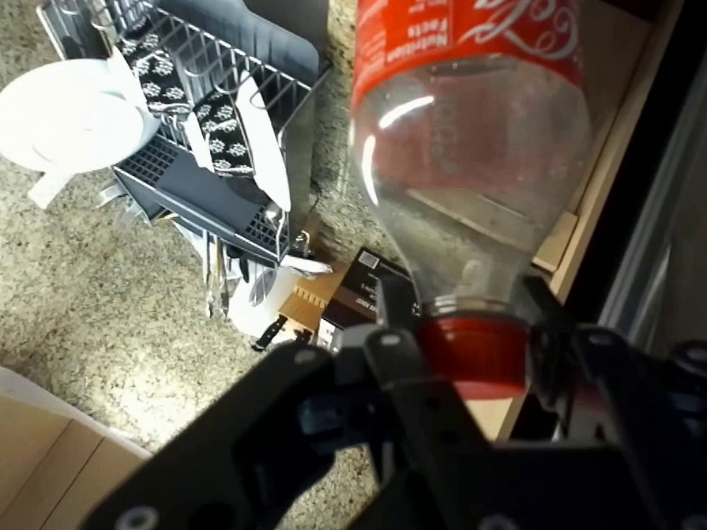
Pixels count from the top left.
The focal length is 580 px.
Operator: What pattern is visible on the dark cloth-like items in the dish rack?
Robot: They bear a white floral-like pattern on a black background.
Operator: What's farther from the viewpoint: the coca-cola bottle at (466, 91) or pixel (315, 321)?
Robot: pixel (315, 321)
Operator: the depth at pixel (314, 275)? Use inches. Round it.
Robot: around 51 in
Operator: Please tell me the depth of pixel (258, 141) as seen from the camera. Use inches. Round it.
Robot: around 30 in
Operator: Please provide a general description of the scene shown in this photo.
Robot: A black robotic gripper holds a clear plastic bottle with a red cap and a red label above a kitchen area. Beside it, a dish rack with dishes and utensils stands on a speckled stone countertop. A dark box and a knife lie near the rack, and an open drawer or cabinet appears on the right.
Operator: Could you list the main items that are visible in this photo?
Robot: The visible items include a plastic bottle, a dish rack, a white dish, utensils, a knife, a dark box and a black gripper.
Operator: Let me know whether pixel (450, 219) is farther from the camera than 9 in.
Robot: no
